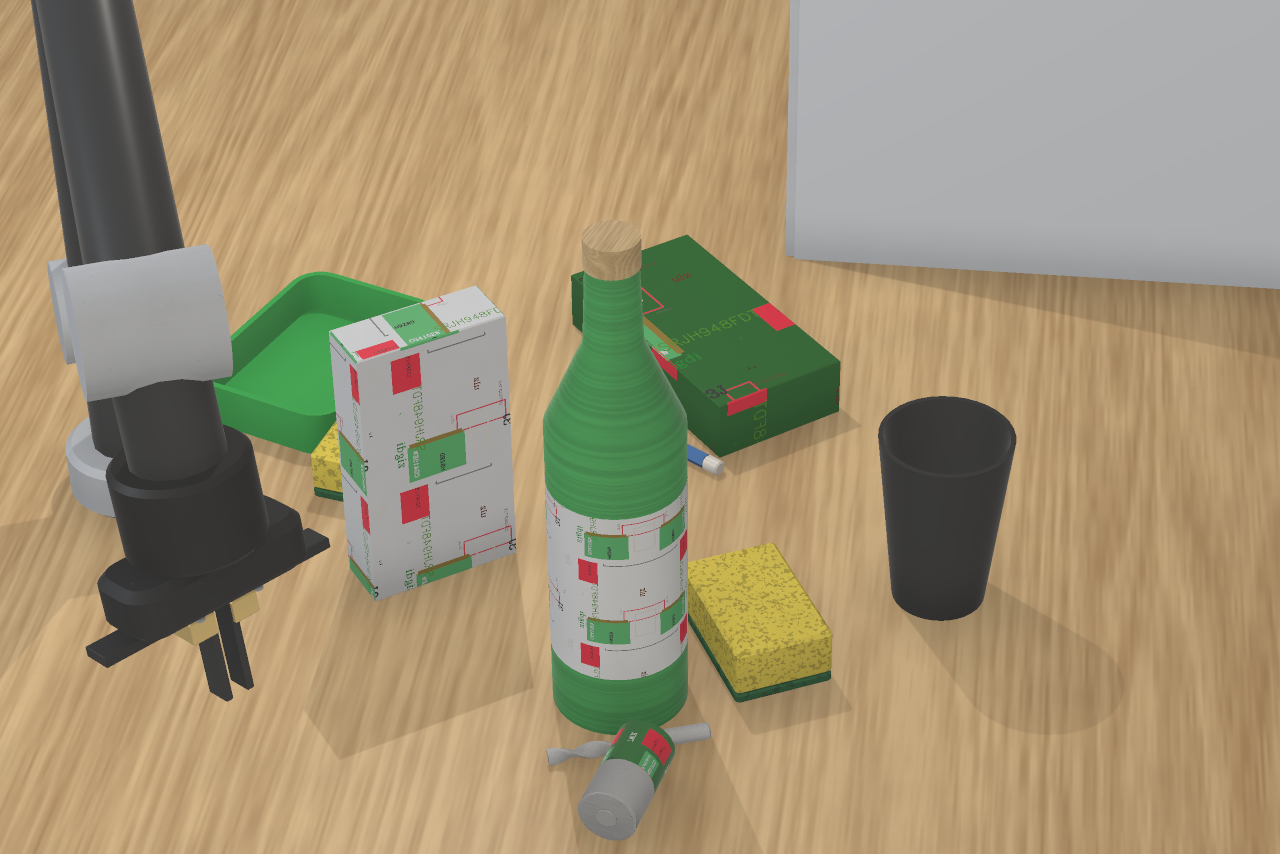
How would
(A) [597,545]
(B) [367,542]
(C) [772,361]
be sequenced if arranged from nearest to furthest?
(A) [597,545] → (B) [367,542] → (C) [772,361]

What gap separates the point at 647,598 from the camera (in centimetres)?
162.6

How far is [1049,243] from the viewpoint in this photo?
203.1 cm

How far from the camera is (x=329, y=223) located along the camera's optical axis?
6.915 feet

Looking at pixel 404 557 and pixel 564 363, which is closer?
pixel 404 557

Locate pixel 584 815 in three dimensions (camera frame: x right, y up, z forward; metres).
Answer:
(-0.029, -0.205, 1.607)

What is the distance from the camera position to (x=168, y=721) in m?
1.692

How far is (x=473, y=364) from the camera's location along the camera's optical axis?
171.6 centimetres

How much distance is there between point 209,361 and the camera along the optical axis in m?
1.375

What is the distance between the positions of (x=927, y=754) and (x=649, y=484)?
0.228 meters

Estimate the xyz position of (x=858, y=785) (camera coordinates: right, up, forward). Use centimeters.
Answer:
(11.8, -19.3, 164.4)

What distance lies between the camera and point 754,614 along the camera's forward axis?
170.6 centimetres

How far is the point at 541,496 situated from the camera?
1854mm

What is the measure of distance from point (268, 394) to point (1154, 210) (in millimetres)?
591

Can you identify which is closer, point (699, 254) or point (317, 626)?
point (317, 626)

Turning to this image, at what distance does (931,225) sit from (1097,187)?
113 millimetres

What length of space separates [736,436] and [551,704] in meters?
0.259
